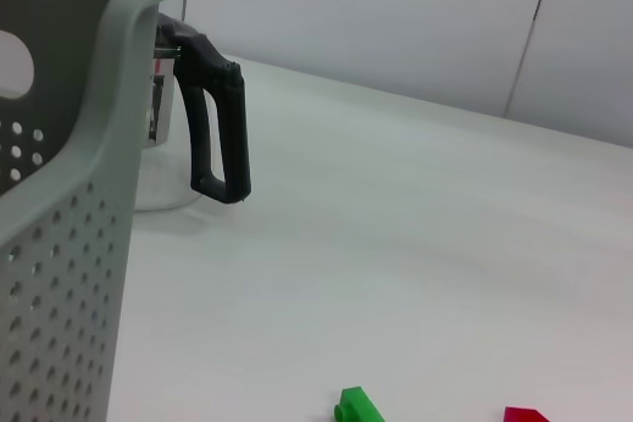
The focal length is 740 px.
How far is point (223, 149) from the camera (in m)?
0.47
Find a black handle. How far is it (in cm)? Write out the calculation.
Position in the image: (203, 71)
Endpoints: (196, 32), (232, 203)
Span in the image = √((232 - 196)² + (203 - 32)²) = 175 px
Actual span ≈ 10.9 cm
Depth = focal length × actual span / span in the image = 740 × 10.9 / 175 = 46.1 cm
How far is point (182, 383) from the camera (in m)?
0.35
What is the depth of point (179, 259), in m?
0.45
